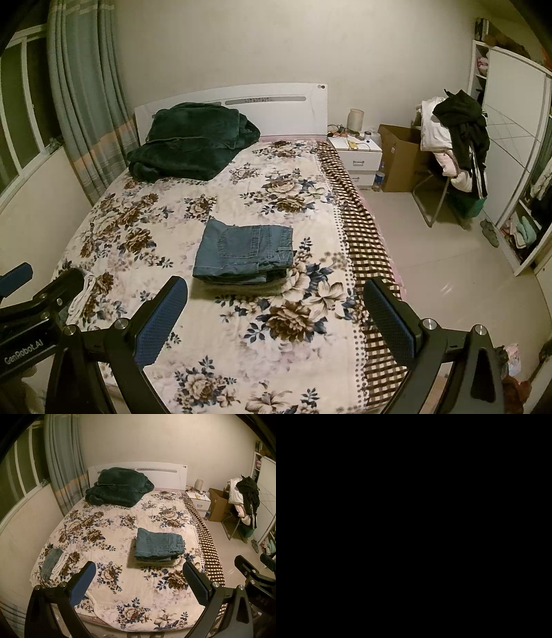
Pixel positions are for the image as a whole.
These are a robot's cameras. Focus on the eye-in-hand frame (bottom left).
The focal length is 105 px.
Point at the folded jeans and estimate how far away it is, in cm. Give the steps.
Position in the image: (158, 545)
Edge pixels: (135, 544), (184, 552)
Span in the image = sqrt((184 - 135)^2 + (552 - 544)^2) = 50 px
Actual span: about 30.4 cm
Distance from the camera = focal length * actual span / span in the image = 105 * 30.4 / 50 = 63.8 cm
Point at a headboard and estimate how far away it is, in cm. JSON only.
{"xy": [165, 477], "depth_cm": 146.2}
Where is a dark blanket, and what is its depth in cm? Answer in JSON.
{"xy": [119, 488], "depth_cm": 118.3}
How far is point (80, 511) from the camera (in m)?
1.101
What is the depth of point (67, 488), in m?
1.129
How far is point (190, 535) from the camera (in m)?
0.825
